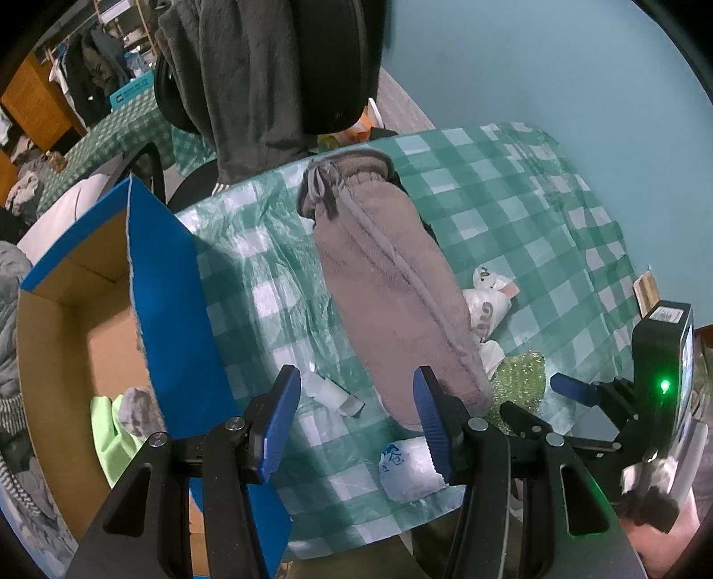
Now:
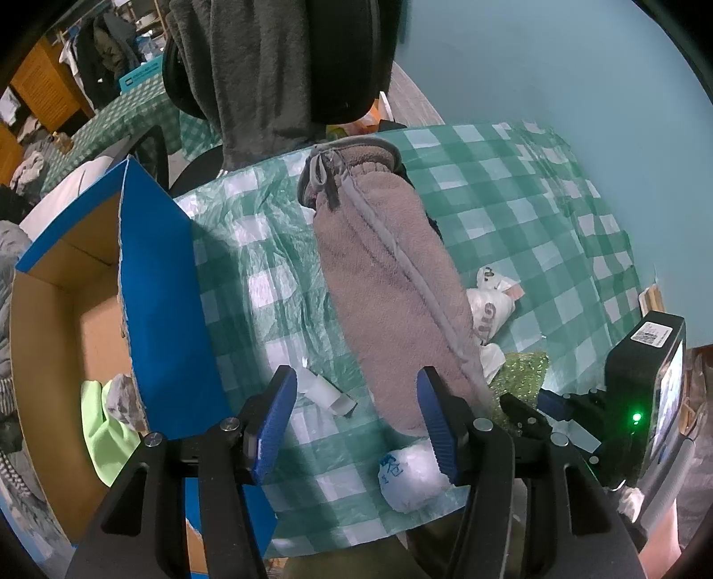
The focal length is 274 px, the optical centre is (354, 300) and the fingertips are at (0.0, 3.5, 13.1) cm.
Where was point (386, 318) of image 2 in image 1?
[387, 320]
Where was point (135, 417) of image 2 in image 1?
[149, 429]
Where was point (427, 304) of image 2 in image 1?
[426, 305]
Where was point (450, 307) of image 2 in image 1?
[448, 307]
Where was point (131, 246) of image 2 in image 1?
[140, 262]
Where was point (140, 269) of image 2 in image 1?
[150, 284]
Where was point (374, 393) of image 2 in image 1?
[381, 393]
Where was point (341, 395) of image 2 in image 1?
[348, 396]
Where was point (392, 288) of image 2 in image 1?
[392, 291]
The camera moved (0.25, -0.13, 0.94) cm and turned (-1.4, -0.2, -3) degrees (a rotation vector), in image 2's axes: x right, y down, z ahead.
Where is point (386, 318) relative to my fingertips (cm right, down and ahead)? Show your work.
In image 1: (387, 320)
Lens distortion: small
With the camera's turn undone = (387, 320) rotated by (1.4, 0.2, 3) degrees = (387, 315)
Shift in y = 315 - 318 = -3 px, too small to triangulate
Depth ≈ 16.5 cm
Right of the camera = (x - centre x) * depth / focal length = (386 - 354) * 16.5 / 274 = 1.9 cm
Down from the camera = (y - centre y) * depth / focal length = (318 - 300) * 16.5 / 274 = 1.1 cm
Offset = (right, down, depth) - fingertips = (1.9, 1.1, 16.5) - (0.0, 3.5, 13.1) = (1.9, -2.4, 3.4) cm
Between the fingers? no
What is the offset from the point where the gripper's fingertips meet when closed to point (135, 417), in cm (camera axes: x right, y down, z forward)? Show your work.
In image 1: (149, 429)
Lens distortion: too large to triangulate
Depth ≈ 15.5 cm
Right of the camera ≈ -18.0 cm
Down from the camera ≈ 9.6 cm
Offset = (right, down, depth) - fingertips = (-18.0, 9.6, 15.5) - (0.0, 3.5, 13.1) = (-18.0, 6.1, 2.4) cm
Between the fingers? no
